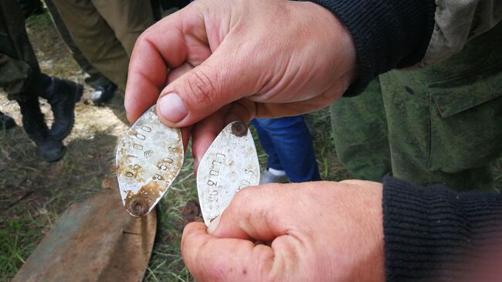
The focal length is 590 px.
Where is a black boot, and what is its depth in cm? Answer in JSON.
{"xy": [62, 105], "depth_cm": 229.3}
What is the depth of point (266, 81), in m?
0.996
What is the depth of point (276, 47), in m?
0.964
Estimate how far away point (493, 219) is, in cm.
79.6
